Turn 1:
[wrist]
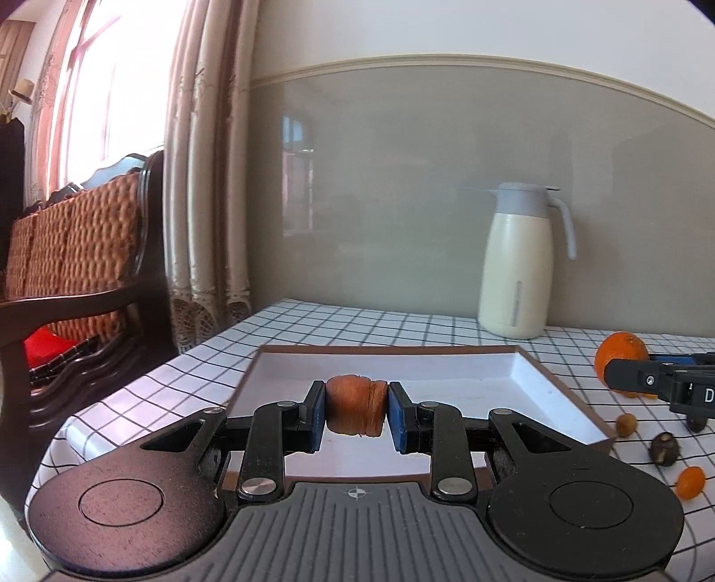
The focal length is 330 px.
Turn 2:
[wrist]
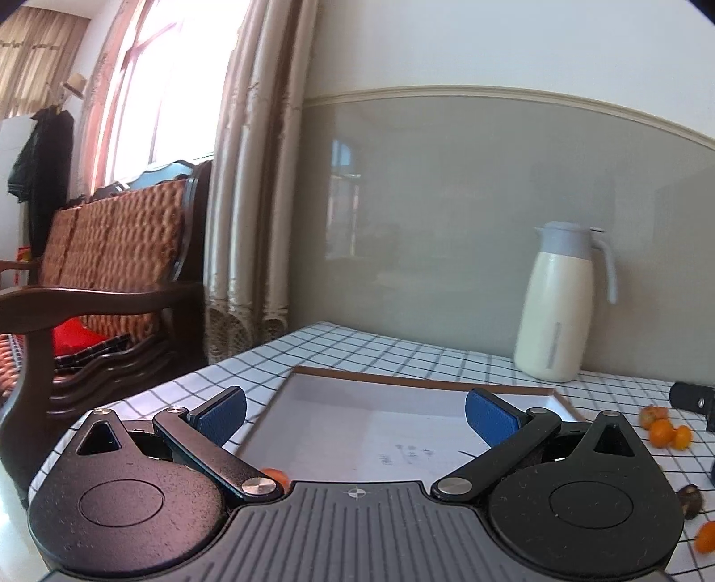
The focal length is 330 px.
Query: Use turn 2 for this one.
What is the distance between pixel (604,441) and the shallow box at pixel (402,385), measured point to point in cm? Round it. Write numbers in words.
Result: Thirty-two centimetres
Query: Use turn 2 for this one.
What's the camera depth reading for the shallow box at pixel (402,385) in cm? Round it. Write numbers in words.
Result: Thirty-nine centimetres
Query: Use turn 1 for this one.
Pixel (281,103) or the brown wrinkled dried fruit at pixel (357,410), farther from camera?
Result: Pixel (281,103)
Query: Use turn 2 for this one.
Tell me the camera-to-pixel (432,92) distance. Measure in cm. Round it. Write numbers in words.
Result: Sixty-two centimetres
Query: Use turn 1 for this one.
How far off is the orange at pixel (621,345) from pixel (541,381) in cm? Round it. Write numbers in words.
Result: Nineteen centimetres
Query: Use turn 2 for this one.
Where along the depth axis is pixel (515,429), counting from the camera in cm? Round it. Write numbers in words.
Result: Ten centimetres
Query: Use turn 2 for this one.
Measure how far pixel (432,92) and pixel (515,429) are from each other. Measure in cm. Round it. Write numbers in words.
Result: Seventy-five centimetres
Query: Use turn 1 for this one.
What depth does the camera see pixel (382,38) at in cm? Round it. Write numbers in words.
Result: Fifty-eight centimetres
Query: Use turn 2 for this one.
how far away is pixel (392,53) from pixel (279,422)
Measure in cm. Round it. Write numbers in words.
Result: Eighty-three centimetres
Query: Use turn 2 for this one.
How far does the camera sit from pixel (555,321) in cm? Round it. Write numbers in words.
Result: Forty-nine centimetres
